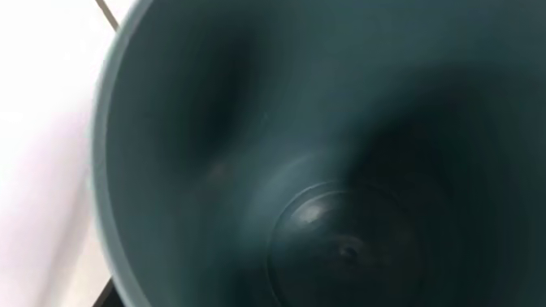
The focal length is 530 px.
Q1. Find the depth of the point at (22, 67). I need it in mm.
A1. The point at (22, 67) sits about 241 mm away.

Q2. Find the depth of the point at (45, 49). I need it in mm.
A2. The point at (45, 49) sits about 253 mm away.

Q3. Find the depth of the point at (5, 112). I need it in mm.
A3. The point at (5, 112) sits about 233 mm away.

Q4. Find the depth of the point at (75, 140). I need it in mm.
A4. The point at (75, 140) sits about 281 mm away.

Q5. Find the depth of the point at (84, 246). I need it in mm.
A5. The point at (84, 246) sits about 289 mm away.

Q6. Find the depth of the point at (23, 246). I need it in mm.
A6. The point at (23, 246) sits about 250 mm away.

